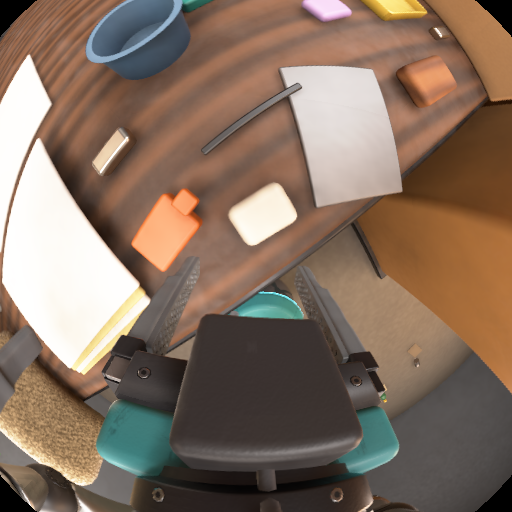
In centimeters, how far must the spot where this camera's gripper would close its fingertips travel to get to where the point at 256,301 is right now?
61.0

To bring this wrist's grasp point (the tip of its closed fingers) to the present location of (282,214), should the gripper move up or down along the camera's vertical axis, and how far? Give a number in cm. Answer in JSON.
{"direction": "up", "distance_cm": 5.1}

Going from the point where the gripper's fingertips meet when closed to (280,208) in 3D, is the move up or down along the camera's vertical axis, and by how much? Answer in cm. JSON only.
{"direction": "up", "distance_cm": 5.6}

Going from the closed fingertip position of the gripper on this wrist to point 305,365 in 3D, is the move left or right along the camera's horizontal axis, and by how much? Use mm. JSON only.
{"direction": "right", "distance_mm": 16}

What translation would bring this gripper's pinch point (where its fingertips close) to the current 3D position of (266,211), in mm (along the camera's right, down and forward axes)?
(16, -53, 18)

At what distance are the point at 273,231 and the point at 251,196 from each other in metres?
0.04

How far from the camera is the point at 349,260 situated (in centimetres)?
112.1

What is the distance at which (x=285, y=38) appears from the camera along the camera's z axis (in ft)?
0.43

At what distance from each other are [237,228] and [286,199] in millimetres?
54

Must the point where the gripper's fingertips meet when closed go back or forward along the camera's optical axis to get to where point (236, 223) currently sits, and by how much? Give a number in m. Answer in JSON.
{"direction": "forward", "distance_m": 0.022}

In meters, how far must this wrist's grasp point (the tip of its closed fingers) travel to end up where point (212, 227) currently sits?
0.07

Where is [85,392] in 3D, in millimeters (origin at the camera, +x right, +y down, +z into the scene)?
(-494, 396, 342)

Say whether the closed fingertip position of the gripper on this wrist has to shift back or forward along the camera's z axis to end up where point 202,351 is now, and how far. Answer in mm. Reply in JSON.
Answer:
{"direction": "back", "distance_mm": 132}

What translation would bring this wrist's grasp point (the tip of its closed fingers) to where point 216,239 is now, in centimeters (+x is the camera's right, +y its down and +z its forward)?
(-3.5, -2.9, 4.2)

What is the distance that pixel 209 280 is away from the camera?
0.743 ft

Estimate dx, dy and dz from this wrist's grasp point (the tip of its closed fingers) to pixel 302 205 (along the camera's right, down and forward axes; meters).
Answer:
(0.055, -0.064, 0.033)

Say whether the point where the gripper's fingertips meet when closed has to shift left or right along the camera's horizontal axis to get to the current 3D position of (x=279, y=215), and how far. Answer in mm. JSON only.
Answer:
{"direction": "right", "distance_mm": 29}

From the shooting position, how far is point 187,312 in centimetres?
24.1

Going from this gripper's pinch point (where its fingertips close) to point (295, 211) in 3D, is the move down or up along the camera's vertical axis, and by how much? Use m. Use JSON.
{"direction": "up", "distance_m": 0.055}

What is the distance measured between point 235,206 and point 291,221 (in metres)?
0.06
